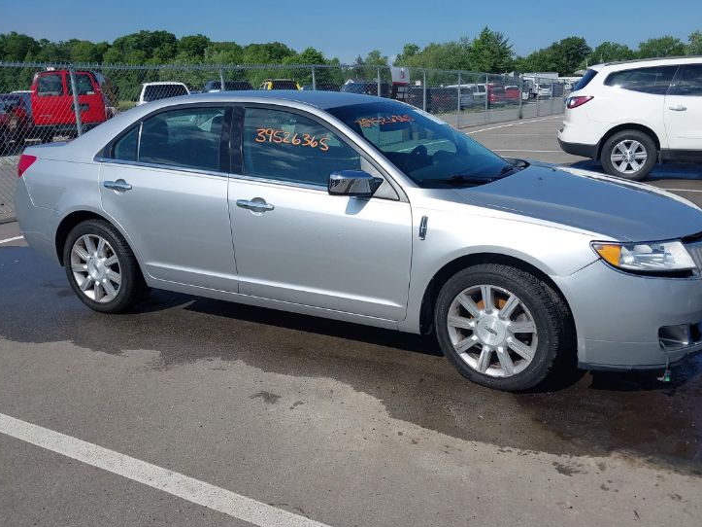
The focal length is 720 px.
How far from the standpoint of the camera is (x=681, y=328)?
3730mm

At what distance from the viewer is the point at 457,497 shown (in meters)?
3.08

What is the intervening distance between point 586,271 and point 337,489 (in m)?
1.65

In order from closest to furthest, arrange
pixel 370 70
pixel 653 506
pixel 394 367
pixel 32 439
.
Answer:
pixel 653 506
pixel 32 439
pixel 394 367
pixel 370 70

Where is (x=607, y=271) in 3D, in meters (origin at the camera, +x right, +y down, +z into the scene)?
(1.30, 0.04, 3.62)

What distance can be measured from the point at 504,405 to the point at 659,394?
2.95ft

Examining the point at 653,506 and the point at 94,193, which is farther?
the point at 94,193

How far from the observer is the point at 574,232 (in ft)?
12.1

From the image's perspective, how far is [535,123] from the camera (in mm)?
24792

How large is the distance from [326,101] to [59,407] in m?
2.49

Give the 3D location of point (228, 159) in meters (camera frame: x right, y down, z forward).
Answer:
(-0.81, -0.69, 4.79)

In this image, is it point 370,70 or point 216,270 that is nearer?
point 216,270

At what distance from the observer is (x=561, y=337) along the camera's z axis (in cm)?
379

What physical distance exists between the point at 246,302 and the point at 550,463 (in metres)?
2.34

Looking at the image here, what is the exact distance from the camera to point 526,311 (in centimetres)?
385

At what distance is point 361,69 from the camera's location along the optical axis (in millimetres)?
18850

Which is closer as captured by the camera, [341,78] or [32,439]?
[32,439]

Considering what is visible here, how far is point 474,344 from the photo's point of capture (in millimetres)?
4078

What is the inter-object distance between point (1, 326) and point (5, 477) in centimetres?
240

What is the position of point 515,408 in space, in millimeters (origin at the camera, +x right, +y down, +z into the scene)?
(885, 782, 3867)

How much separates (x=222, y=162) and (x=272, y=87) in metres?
16.1

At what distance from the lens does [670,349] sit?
3688mm

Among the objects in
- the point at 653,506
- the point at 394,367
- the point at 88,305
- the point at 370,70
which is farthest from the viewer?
the point at 370,70
